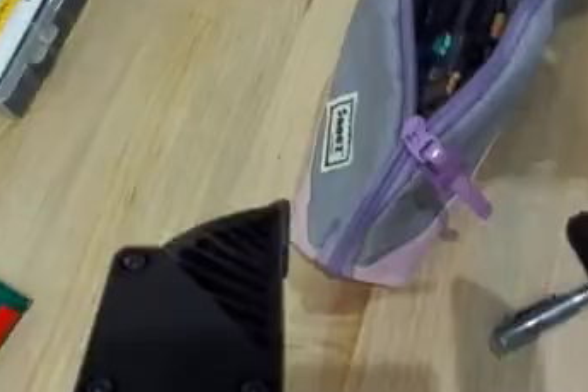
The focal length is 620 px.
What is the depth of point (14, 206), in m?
0.36
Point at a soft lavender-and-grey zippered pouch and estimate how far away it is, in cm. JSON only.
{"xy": [395, 160], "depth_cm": 27.8}
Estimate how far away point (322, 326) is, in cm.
33.8
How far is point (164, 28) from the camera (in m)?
0.41
